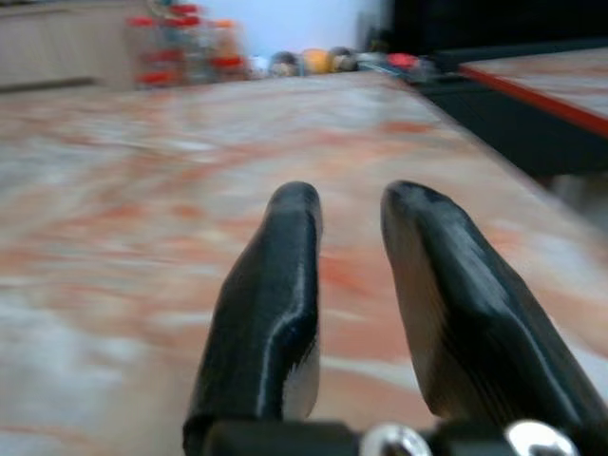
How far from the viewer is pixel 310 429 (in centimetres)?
6.4

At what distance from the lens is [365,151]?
410mm

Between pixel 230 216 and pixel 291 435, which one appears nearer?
pixel 291 435

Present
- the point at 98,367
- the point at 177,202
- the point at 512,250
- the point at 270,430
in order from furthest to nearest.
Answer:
the point at 177,202 > the point at 512,250 > the point at 98,367 > the point at 270,430

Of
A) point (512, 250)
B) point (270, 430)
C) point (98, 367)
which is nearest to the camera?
point (270, 430)

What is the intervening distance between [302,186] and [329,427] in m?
0.054

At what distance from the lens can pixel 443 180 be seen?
1.095 feet

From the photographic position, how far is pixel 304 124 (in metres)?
0.520

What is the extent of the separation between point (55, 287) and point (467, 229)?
250mm

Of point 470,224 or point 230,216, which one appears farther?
point 230,216

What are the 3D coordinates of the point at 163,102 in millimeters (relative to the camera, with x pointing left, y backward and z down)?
(262, -723, -229)

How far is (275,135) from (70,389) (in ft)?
1.223

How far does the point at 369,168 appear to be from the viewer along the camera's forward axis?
369 millimetres

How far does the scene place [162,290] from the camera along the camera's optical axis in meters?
0.225

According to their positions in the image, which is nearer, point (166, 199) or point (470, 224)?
point (470, 224)

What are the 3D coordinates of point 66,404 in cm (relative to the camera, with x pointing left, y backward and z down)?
(9.8, -15.8, 7.5)

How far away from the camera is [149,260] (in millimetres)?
255

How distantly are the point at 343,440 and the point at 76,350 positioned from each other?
6.77 inches

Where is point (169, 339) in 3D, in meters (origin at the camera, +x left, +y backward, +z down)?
(0.066, -0.188, 0.058)

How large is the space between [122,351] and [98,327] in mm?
28

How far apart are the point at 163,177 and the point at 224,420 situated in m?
0.360

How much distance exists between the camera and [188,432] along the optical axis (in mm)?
65

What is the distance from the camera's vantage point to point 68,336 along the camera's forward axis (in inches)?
7.67
